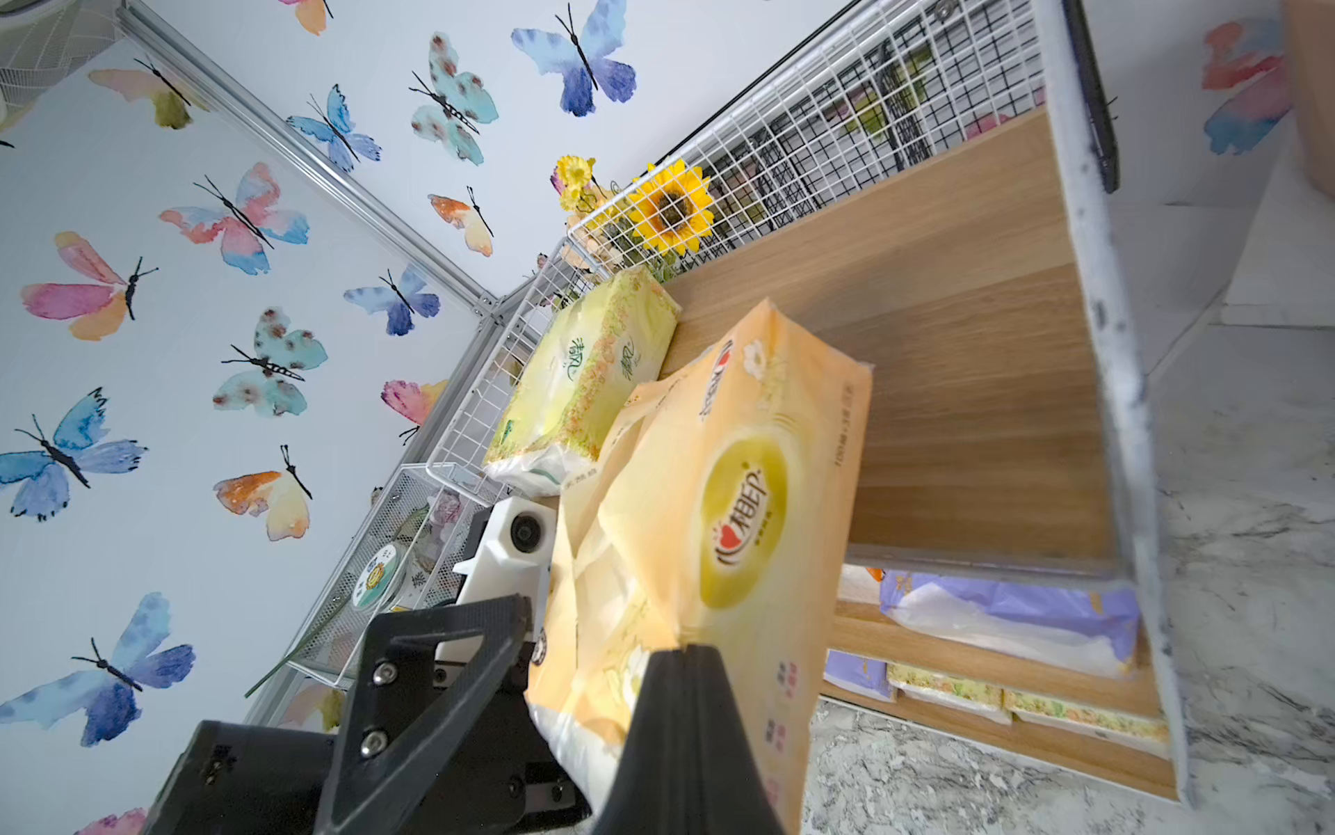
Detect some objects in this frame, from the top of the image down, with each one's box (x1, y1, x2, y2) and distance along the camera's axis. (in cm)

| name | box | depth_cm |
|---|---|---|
| yellow flower | [556, 155, 596, 194] | 39.5 |
| yellow flower | [629, 160, 713, 255] | 40.6 |
| yellow green tissue pack | [484, 266, 680, 495] | 25.6 |
| yellow green tissue pack | [526, 301, 871, 835] | 10.6 |
| white wire basket | [289, 464, 484, 689] | 66.9 |

